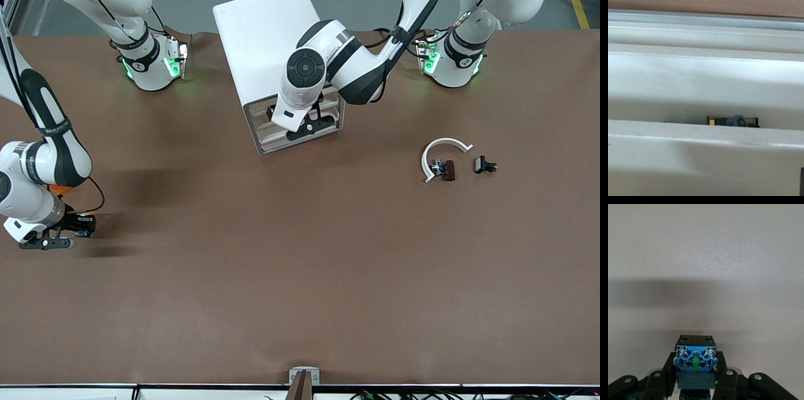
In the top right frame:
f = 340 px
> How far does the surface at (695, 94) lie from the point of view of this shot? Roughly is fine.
About 10 inches.
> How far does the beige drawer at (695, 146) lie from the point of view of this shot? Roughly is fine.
About 7 inches.
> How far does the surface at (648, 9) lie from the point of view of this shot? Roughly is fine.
About 12 inches.
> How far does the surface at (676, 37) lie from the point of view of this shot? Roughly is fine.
About 12 inches.
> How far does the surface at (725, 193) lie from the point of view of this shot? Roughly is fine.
About 8 inches.
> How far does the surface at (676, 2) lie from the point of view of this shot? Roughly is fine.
About 12 inches.
